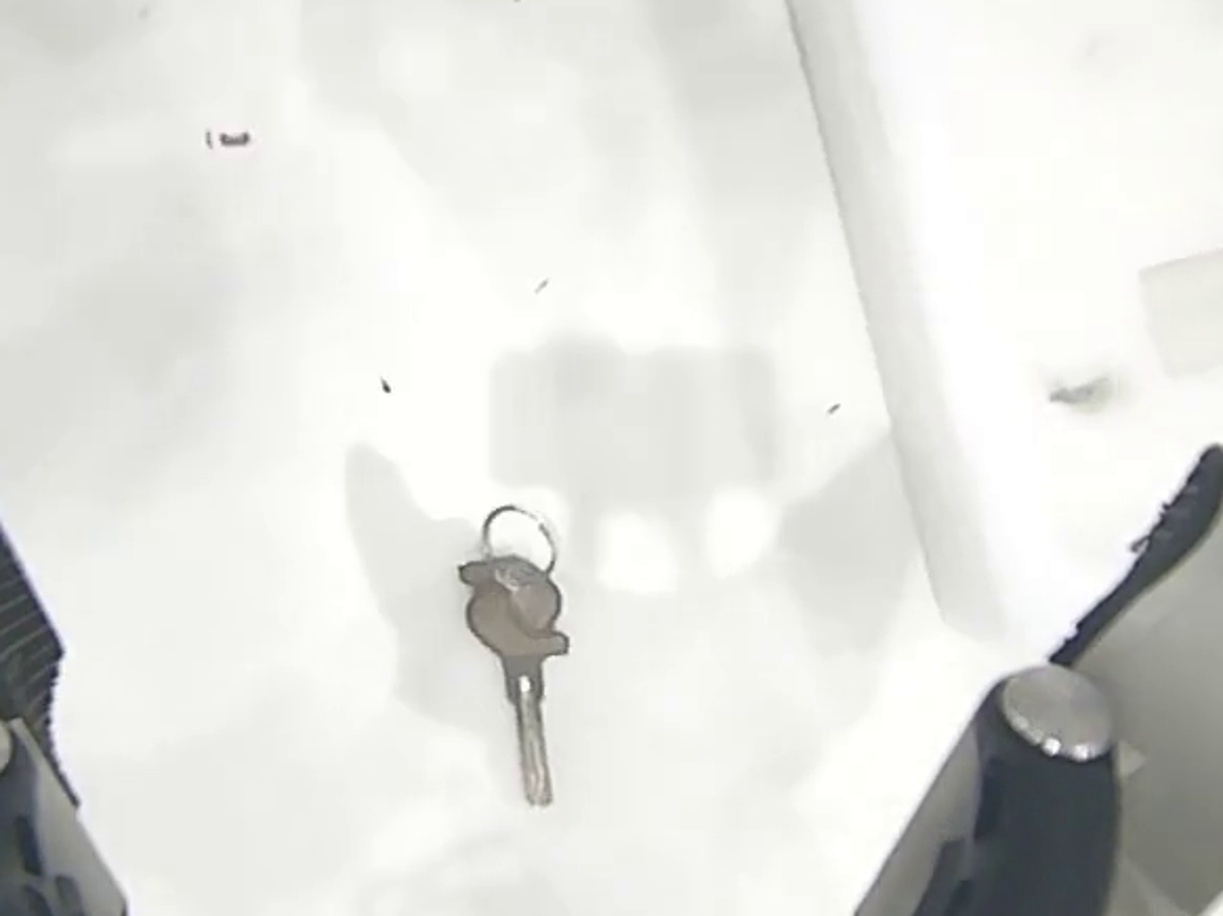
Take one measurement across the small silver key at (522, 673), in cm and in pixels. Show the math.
Physical size ≈ 7.7 cm
Opposite edges: (501, 507), (540, 805)
Apparent size = sqrt((540 - 501)^2 + (805 - 507)^2) = 301 px
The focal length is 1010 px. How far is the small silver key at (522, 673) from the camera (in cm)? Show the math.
Distance = focal length * physical size / apparent size = 1010 * 7.7 / 301 = 25.8 cm
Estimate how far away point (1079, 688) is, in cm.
7.8
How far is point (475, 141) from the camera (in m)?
0.26
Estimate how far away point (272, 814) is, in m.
0.26
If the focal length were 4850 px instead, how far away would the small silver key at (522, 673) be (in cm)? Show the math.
Distance = focal length * physical size / apparent size = 4850 * 7.7 / 301 = 124.1 cm
